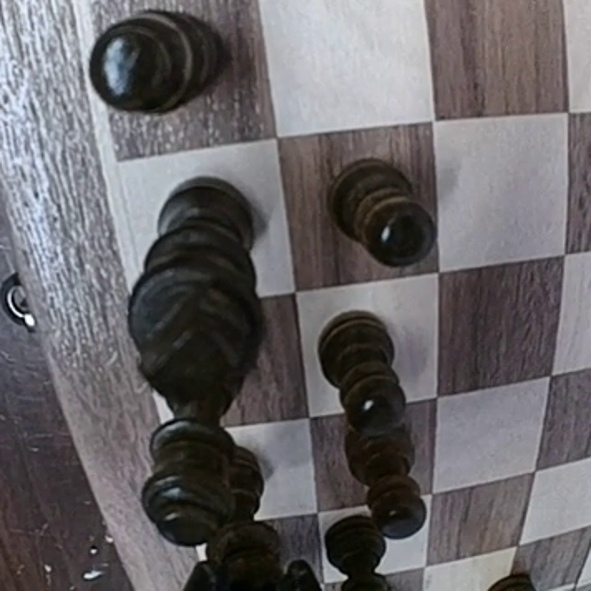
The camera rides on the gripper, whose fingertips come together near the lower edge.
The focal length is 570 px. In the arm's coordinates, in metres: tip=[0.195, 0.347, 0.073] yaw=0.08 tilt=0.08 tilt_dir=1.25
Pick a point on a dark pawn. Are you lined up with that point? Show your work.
Dark pawn: at (153, 60)
Going straight down, the gripper lands at: (253, 583)
Error right in the picture ≈ -0.009 m
Error up in the picture ≈ 0.085 m
Picture right, in the arm's axes = (cos(yaw), sin(yaw)) = (cos(0.08), sin(0.08)) = (0.997, 0.080)
Picture up, in the arm's axes = (-sin(yaw), cos(yaw)) = (-0.080, 0.997)
Move = error right × picture right + error up × picture up = -0.009 × (0.997, 0.080) + 0.085 × (-0.080, 0.997) = (-0.016, 0.084) m
Goal = tip + move = (0.195, 0.347) + (-0.016, 0.084) = (0.179, 0.431) m
Distance to move = √((-0.016)² + 0.084²) = 0.086 m
Lined up (within 0.02 m)? 0.086 ≥ 0.02, so no
